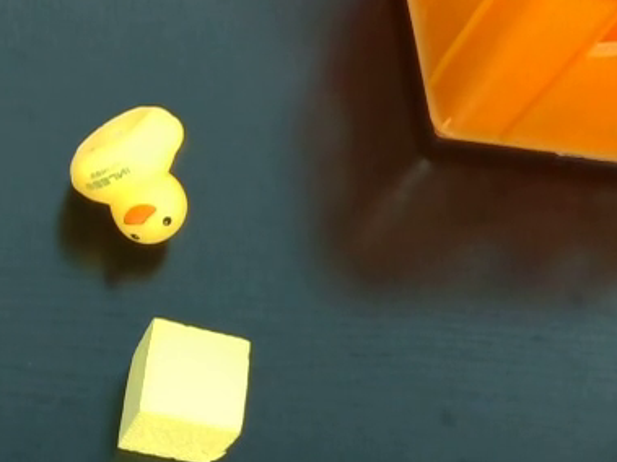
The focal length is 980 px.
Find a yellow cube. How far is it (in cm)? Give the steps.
Position in the image: (188, 379)
Edge pixels: (174, 458), (200, 328)
Apparent size = √((200 − 174)² + (458 − 328)²) = 133 px
Actual size ≈ 4.8 cm
Depth = focal length × actual size ÷ apparent size = 980 × 4.8 ÷ 133 = 35.4 cm
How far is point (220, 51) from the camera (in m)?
0.469
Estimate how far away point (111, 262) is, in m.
0.393
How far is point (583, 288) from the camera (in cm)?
46.7
